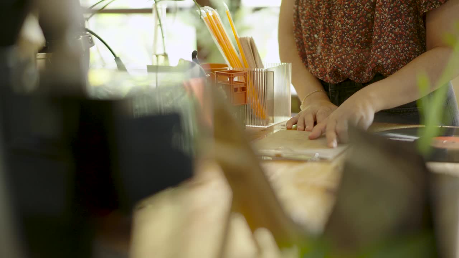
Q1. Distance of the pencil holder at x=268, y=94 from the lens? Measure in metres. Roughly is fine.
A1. 1.2 m

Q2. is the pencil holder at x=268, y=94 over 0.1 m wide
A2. no

